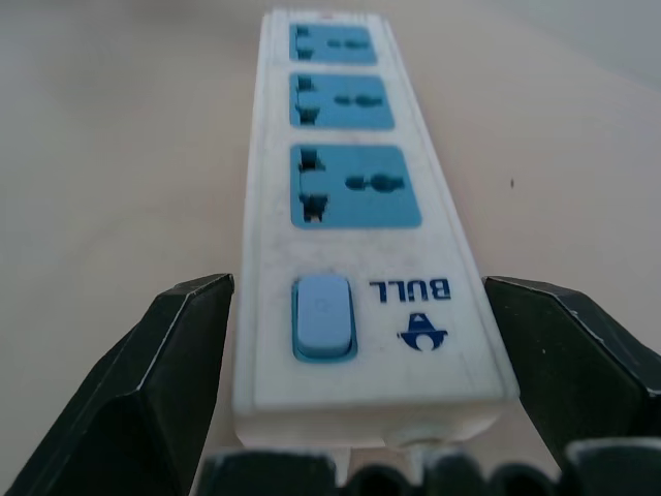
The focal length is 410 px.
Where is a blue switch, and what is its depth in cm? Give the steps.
Pixel: (324, 328)
Edges: (323, 274), (325, 360)
Size in the image = √((325 - 323)² + (360 - 274)²) = 86 px
Real size ≈ 1.8 cm
Distance = focal length · real size / size in the image = 410 · 1.8 / 86 = 8.6 cm
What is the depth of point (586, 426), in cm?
6.4
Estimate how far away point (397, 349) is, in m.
0.08
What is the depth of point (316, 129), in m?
0.12
